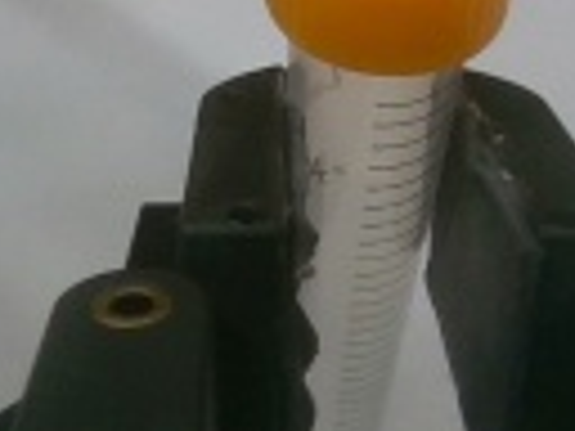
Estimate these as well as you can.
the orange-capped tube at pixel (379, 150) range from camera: 8.1 cm
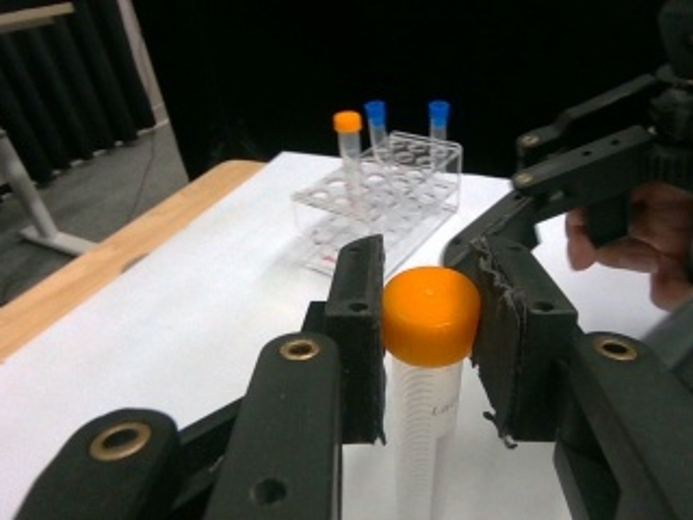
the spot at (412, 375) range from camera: 10.0 cm
